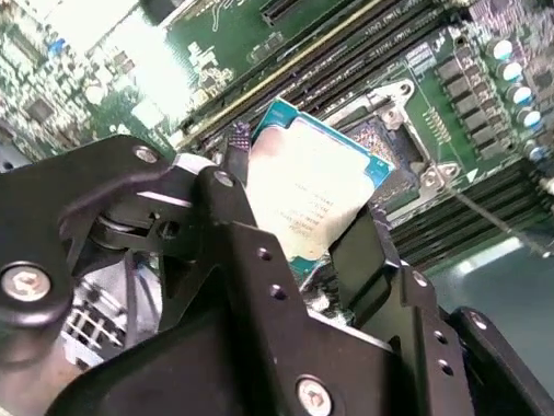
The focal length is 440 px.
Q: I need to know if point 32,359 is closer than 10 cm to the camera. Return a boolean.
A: True
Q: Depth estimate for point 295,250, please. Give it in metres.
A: 0.157 m.
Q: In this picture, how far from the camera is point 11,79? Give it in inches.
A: 8.7 in.
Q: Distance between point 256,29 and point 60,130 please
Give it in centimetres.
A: 11.9 cm.
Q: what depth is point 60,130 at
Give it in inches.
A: 9.2 in.
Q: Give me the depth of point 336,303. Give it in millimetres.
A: 283 mm.
